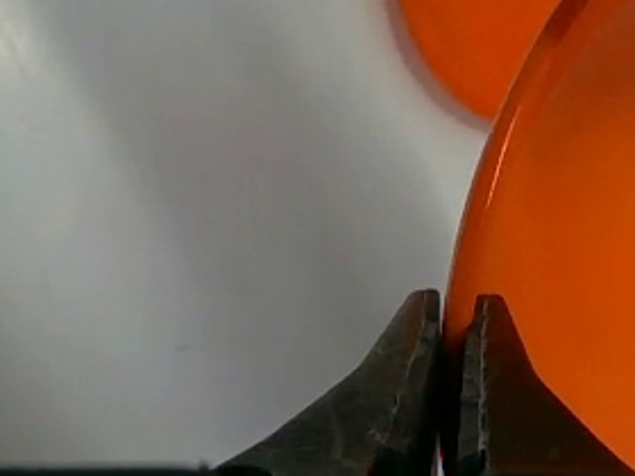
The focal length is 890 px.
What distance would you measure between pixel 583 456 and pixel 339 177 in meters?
0.32

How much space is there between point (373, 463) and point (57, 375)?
1.002 feet

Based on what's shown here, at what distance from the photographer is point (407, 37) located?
1.312 feet

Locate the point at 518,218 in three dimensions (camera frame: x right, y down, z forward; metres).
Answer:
(0.037, -0.003, 0.160)

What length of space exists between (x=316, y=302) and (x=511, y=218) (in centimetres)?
24.7

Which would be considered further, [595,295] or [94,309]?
[94,309]

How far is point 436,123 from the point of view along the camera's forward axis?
412 millimetres

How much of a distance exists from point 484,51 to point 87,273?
0.648 ft

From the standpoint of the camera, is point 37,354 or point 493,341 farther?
point 37,354

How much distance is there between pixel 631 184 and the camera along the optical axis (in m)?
0.18

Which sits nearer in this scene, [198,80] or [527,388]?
[527,388]

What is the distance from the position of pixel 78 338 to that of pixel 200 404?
0.187 ft

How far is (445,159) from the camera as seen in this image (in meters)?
0.42

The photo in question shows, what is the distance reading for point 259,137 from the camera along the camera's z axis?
38.1 centimetres

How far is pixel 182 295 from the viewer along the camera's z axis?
14.90 inches

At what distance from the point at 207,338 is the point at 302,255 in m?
0.05

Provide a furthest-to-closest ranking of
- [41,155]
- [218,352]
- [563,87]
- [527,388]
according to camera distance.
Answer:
1. [218,352]
2. [41,155]
3. [563,87]
4. [527,388]

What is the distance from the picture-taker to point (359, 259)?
1.330 ft

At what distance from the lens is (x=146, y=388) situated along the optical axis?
1.243 ft

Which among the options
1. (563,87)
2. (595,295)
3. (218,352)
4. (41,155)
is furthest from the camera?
(218,352)

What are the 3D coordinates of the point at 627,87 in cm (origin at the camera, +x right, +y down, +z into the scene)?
(6.3, -3.1, 17.4)

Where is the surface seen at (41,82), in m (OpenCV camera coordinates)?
(-0.099, -0.057, 0.349)

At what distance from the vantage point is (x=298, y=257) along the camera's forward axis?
0.40 metres
